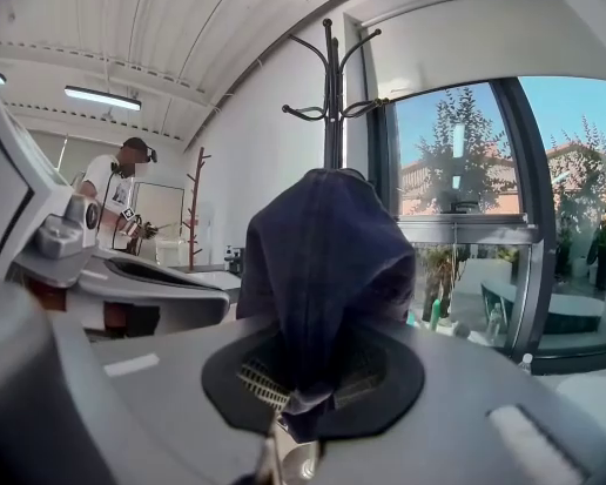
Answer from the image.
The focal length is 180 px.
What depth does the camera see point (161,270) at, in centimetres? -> 10.4 cm.
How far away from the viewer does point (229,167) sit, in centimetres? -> 147.9 cm.
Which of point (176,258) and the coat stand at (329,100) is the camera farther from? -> Point (176,258).
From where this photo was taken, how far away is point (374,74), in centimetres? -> 70.8 cm.
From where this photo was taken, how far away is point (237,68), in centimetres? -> 146.4 cm.
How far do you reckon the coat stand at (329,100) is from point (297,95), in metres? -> 0.728 m.
